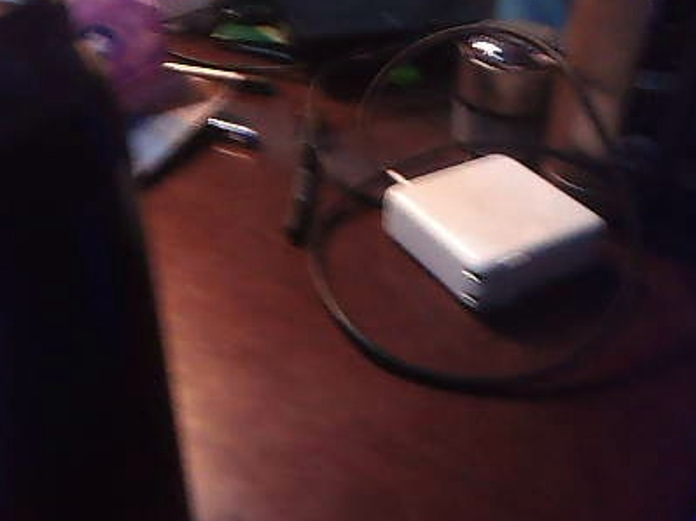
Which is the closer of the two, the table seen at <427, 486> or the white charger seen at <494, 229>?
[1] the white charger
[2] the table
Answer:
[2]
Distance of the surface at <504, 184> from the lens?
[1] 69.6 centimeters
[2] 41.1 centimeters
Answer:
[2]
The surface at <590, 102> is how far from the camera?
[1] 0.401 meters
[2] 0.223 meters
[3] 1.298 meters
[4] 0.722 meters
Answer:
[1]
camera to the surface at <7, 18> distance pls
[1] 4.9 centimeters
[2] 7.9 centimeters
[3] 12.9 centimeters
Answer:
[3]
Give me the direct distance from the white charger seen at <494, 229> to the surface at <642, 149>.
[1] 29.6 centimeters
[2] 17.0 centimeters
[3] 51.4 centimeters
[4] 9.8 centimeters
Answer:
[4]
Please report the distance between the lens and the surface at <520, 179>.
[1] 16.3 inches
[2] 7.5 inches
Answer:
[1]
